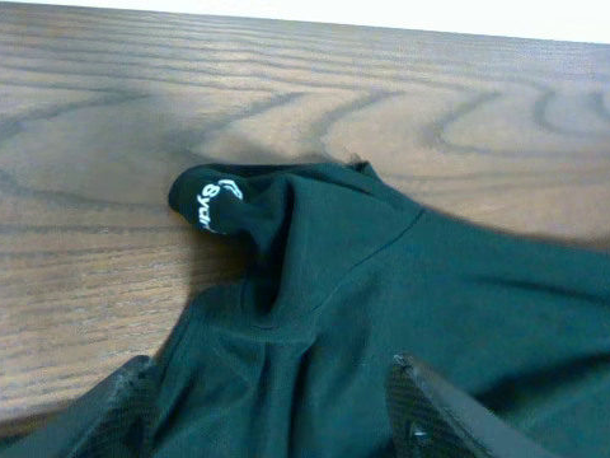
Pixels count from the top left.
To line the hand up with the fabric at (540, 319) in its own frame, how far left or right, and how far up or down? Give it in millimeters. right: 206 mm, down: 129 mm
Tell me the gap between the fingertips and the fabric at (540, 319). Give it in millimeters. about 304 mm
